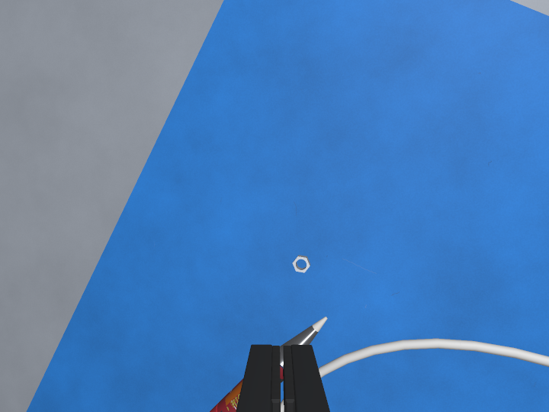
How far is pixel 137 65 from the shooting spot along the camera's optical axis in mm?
216

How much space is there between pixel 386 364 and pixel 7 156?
1.032ft

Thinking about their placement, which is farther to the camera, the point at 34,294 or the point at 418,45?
the point at 34,294

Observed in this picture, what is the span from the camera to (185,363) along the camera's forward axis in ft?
0.710

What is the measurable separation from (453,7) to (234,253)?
19.7 cm

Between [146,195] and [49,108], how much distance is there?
10.4 cm

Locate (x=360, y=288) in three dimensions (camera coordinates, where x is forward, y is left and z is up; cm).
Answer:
(19.2, -5.4, -5.2)

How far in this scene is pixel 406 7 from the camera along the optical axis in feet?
0.594

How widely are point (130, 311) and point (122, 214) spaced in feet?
0.233

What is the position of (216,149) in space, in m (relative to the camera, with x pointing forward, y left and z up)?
(0.206, 0.039, 0.038)

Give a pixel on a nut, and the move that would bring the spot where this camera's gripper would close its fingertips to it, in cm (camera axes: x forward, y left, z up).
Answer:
[299, 268], offset (10.2, -1.4, 0.6)

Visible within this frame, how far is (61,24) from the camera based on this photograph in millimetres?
227

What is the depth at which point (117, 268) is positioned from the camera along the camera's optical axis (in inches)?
8.81

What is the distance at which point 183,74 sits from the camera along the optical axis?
210 millimetres

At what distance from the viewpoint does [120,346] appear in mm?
226

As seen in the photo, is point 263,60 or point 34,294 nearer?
point 263,60

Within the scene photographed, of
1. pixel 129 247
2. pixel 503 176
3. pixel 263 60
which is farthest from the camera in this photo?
pixel 129 247

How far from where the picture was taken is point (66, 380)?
23.6 cm
